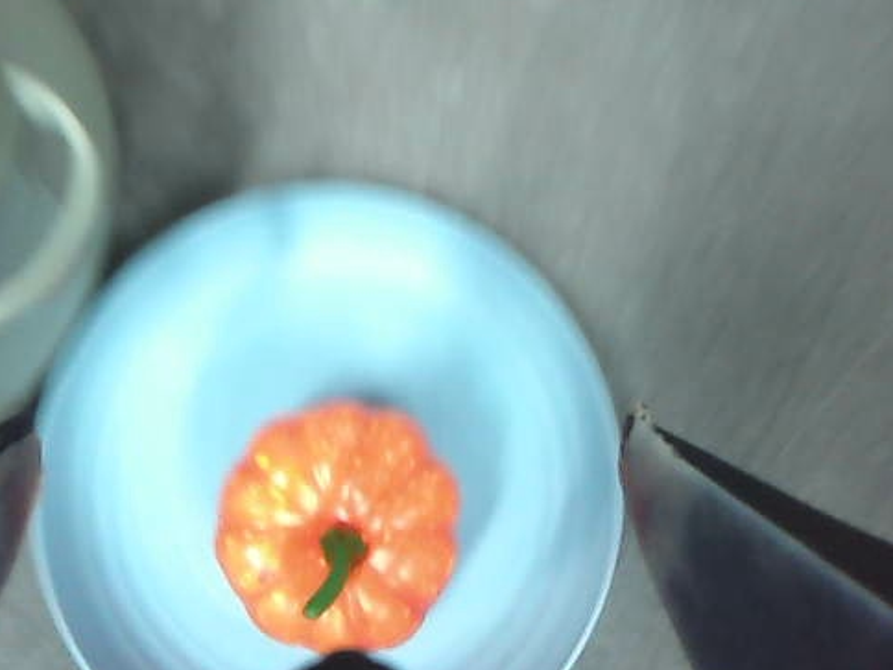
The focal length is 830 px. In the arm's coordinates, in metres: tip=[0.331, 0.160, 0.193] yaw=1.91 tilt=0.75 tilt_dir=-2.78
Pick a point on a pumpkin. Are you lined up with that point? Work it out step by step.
Pumpkin: pixel (338, 547)
Spot straight below the gripper: (337, 514)
Offset right in the image ≈ 0.000 m
Offset up in the image ≈ -0.009 m
Image right, in the arm's axes = (cos(yaw), sin(yaw)) = (cos(1.91), sin(1.91)) = (-0.333, 0.943)
Image up, in the arm's axes = (-sin(yaw), cos(yaw)) = (-0.943, -0.333)
Move = offset right × image right + offset up × image up = 0.000 × (-0.333, 0.943) + (-0.009) × (-0.943, -0.333) = (0.008, 0.003) m
Target = tip + move = (0.331, 0.160) + (0.008, 0.003) = (0.339, 0.163) m
Length of the move = √(0.008² + 0.003²) = 0.009 m
Lined up (within 0.02 m)? 0.009 < 0.02, so yes
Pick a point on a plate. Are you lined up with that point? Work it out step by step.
Plate: pixel (320, 298)
Spot straight below the gripper: (337, 514)
Offset right in the image ≈ -0.008 m
Offset up in the image ≈ 0.086 m
Image right, in the arm's axes = (cos(yaw), sin(yaw)) = (cos(1.91), sin(1.91)) = (-0.333, 0.943)
Image up, in the arm's axes = (-sin(yaw), cos(yaw)) = (-0.943, -0.333)
Move = offset right × image right + offset up × image up = -0.008 × (-0.333, 0.943) + 0.086 × (-0.943, -0.333) = (-0.078, -0.036) m
Target = tip + move = (0.331, 0.160) + (-0.078, -0.036) = (0.253, 0.124) m
Length of the move = √((-0.078)² + (-0.036)²) = 0.086 m
Lined up (within 0.02 m)? 0.086 ≥ 0.02, so no
